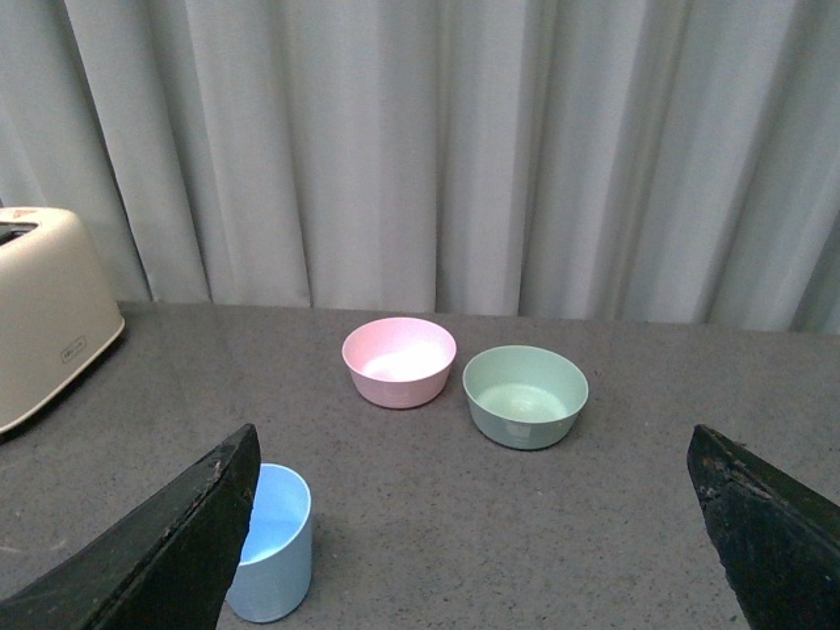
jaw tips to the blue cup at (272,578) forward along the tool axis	12 cm
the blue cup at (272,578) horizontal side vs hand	left
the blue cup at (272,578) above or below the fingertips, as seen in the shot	below
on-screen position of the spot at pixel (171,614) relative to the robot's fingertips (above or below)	below
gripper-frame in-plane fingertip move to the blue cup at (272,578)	left: 10 cm and down: 22 cm
